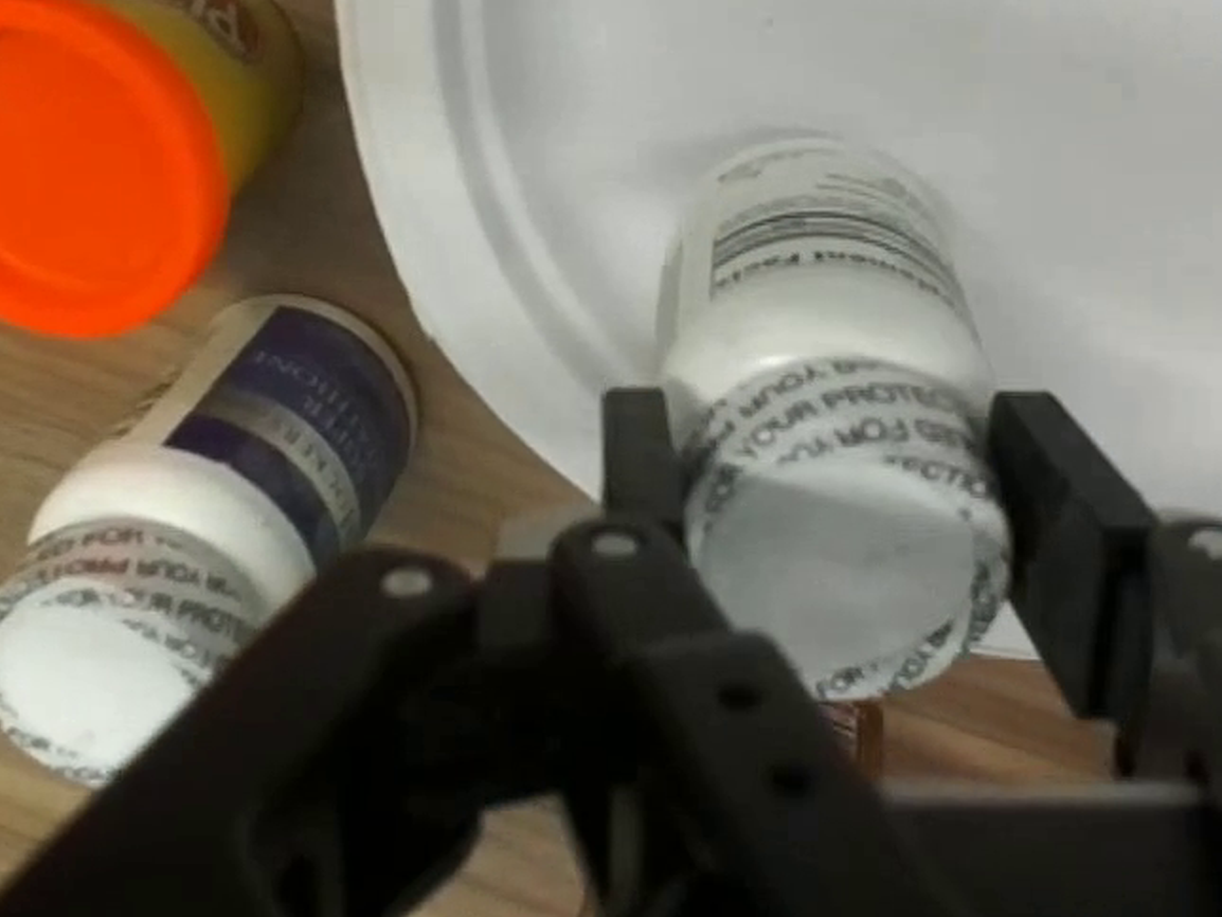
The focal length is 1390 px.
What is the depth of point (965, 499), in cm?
14.9
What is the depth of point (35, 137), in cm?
19.1
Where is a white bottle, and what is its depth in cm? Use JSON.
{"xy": [226, 491], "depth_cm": 20.6}
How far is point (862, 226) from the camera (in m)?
0.185
